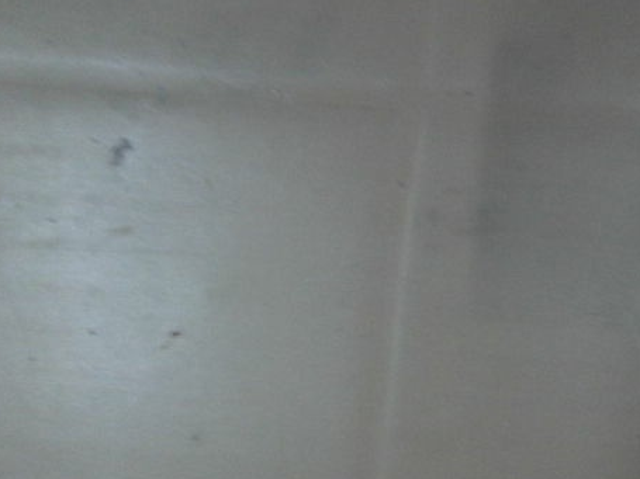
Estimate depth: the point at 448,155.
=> Looks like 26.5 centimetres.
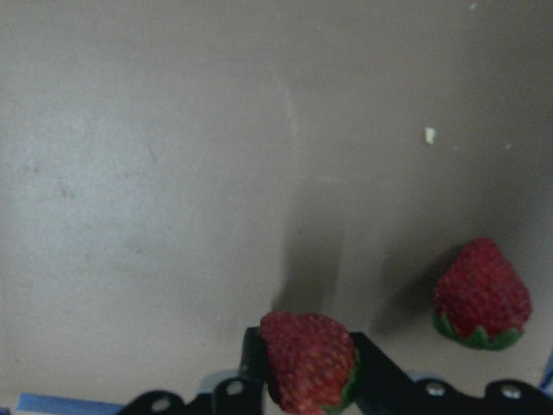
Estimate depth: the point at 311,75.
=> Looks like 13.5 centimetres.
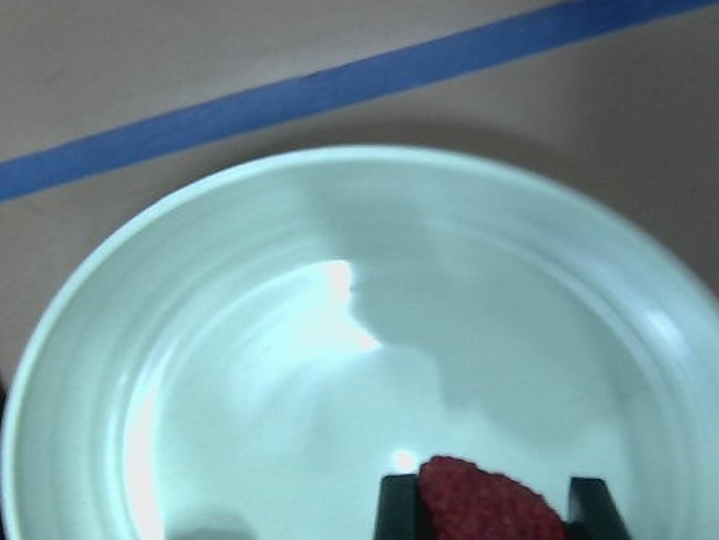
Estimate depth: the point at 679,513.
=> Looks like 19.6 centimetres.
